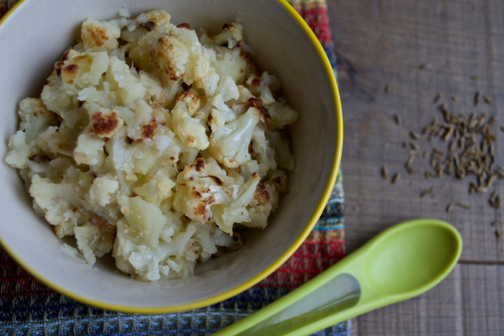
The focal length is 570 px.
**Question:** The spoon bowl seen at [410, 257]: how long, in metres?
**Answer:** Approximately 0.041 m

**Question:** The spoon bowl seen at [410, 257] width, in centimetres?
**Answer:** Approximately 2.7 cm

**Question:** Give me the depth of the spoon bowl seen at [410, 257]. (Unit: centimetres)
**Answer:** Approximately 22.0 cm

